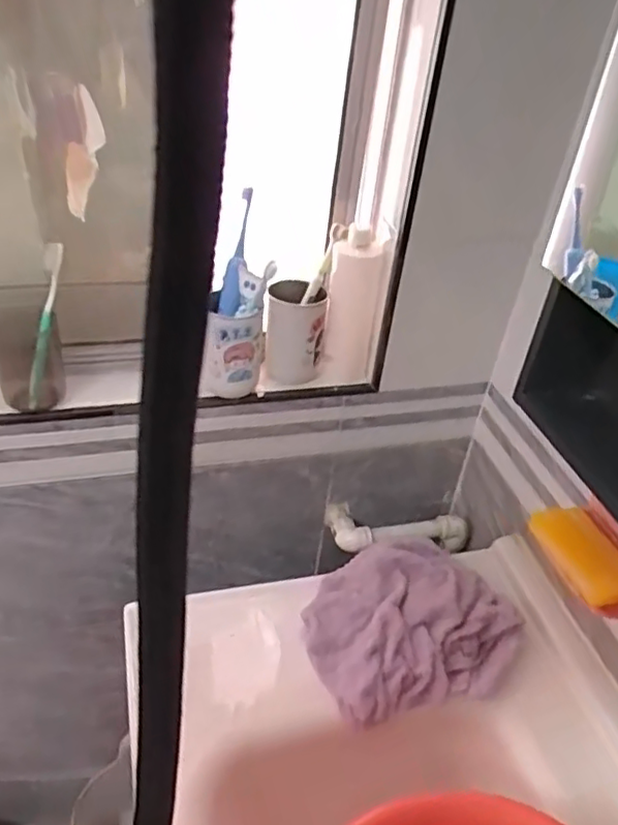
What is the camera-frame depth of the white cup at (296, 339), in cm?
87.4
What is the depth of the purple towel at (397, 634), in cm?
76.8
